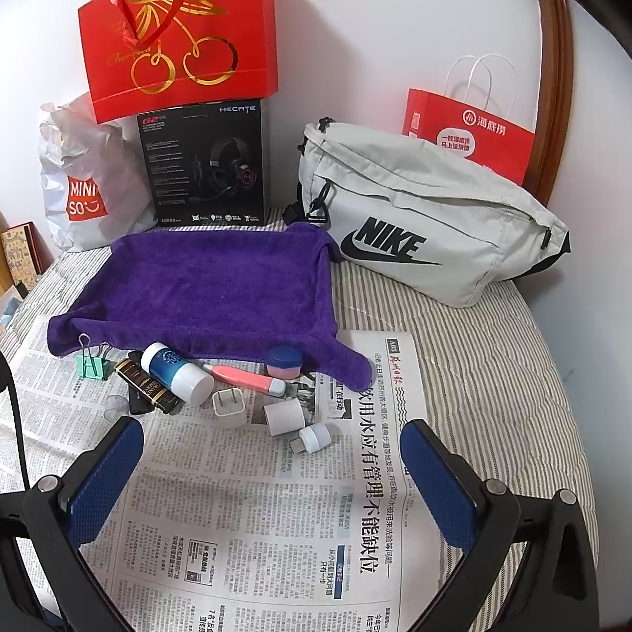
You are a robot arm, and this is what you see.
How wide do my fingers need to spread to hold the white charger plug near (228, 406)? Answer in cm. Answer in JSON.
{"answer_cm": 2.9}
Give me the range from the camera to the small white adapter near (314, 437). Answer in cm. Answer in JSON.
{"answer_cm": 24.6}
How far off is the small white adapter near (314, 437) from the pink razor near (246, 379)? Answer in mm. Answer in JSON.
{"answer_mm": 92}
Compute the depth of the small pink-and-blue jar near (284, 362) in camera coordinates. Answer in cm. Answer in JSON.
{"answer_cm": 28.5}
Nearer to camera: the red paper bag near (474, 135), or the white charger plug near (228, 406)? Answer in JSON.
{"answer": "white charger plug"}
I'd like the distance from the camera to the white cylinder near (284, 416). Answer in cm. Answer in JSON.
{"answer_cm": 25.4}
